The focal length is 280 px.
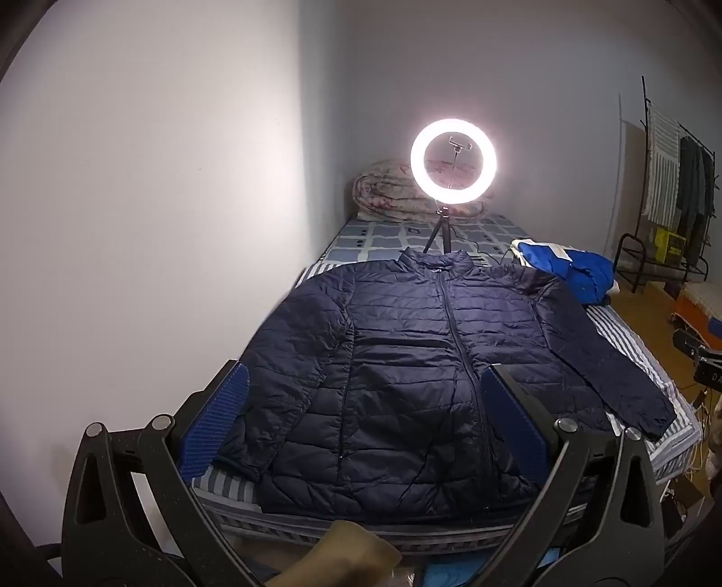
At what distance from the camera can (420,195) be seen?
1391 millimetres

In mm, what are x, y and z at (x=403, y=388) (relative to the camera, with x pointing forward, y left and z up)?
(398, -63, -153)

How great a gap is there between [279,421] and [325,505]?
138 millimetres

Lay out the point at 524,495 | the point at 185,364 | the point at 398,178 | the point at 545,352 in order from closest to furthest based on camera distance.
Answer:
the point at 524,495 < the point at 185,364 < the point at 545,352 < the point at 398,178

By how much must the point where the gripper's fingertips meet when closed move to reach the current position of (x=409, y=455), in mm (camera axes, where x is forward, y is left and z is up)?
(171, -60, -178)

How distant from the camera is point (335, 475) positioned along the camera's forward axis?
27.4 cm

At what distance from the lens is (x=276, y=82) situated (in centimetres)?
50.7

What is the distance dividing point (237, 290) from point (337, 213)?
0.861m

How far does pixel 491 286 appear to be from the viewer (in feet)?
2.254

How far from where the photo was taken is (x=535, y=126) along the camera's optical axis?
1498mm

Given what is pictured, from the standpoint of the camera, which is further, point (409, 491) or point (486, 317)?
point (486, 317)

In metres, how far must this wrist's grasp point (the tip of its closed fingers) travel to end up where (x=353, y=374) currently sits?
0.325

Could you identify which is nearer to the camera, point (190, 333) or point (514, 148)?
point (190, 333)

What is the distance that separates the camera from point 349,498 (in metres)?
0.246

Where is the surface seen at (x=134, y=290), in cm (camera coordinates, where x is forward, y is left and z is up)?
(23.4, 25.4, -0.3)

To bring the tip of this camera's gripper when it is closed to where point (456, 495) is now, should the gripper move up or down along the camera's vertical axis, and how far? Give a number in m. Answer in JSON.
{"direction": "down", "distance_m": 0.205}

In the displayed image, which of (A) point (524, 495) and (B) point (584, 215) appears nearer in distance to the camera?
(A) point (524, 495)

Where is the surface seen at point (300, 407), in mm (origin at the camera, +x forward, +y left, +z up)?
(364, 88, -172)

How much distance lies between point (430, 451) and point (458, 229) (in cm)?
121.6

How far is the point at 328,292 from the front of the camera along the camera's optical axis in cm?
68.1

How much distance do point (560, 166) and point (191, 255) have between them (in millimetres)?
2343

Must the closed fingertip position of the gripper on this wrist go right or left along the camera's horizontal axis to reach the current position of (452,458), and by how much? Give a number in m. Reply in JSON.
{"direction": "right", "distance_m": 0.113}

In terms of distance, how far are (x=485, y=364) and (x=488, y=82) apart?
198.0 centimetres

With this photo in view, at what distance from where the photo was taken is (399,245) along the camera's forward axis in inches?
43.16

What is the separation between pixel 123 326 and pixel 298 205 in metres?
0.625

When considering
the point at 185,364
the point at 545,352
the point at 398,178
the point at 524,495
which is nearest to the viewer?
the point at 524,495

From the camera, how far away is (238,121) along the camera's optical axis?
15.73 inches
